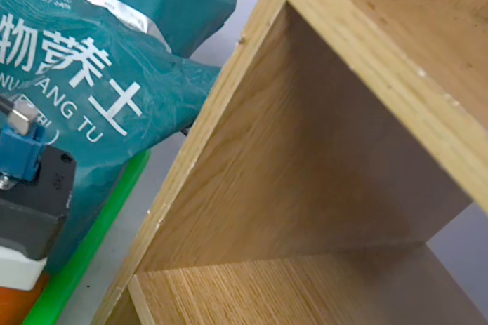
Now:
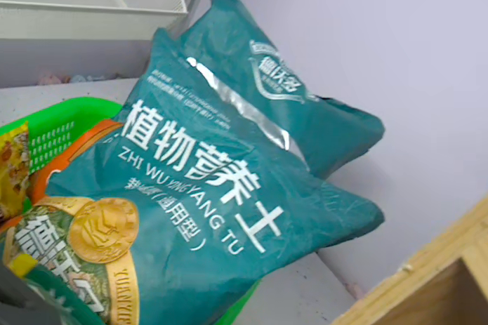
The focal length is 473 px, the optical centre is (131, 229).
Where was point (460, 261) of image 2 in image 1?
[286, 5]
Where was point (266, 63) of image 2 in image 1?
out of view
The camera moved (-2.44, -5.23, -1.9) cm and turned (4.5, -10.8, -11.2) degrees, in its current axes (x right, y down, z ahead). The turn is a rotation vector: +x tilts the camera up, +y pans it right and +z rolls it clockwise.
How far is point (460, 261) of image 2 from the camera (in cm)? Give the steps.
Same point in image 1: (286, 5)
Lens distortion: small, but non-square pixels can throw off triangulation
Estimated depth ≈ 16.4 cm
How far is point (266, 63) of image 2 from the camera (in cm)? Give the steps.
Same point in image 1: out of view, so can't triangulate
Estimated depth ≈ 43.7 cm
